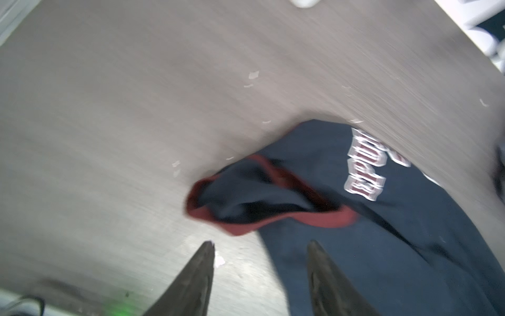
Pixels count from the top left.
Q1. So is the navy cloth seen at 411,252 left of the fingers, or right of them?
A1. right

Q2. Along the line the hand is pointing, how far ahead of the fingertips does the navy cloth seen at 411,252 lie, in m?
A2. 0.107m

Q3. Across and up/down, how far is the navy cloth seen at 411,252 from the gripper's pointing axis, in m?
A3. right by 0.229m / down by 0.154m

